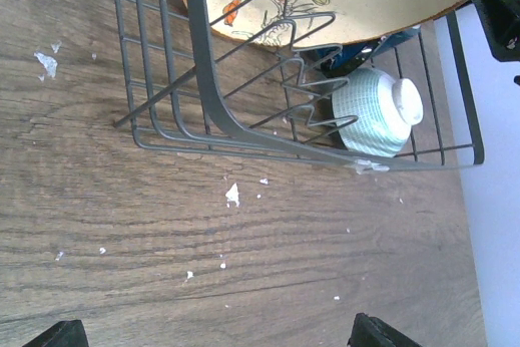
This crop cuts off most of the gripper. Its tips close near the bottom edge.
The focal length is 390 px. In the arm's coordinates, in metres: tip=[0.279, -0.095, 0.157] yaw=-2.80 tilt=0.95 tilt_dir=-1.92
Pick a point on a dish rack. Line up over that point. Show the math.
Dish rack: at (188, 105)
Where the gripper would land: (29, 318)
Error right in the picture: about 0.101 m
Error up in the picture: about 0.154 m
Picture right, in the arm's axes = (cos(yaw), sin(yaw)) = (cos(-2.80), sin(-2.80)) = (-0.942, -0.335)
Picture up, in the arm's axes = (-sin(yaw), cos(yaw)) = (0.335, -0.942)
Move = error right * picture right + error up * picture up = 0.101 * (-0.942, -0.335) + 0.154 * (0.335, -0.942) = (-0.044, -0.179) m
New position = tip + move = (0.279, -0.095) + (-0.044, -0.179) = (0.235, -0.274) m
Distance to move = sqrt((-0.044)^2 + (-0.179)^2) = 0.184 m
Already lined up (within 0.02 m)? 0.184 >= 0.02, so no
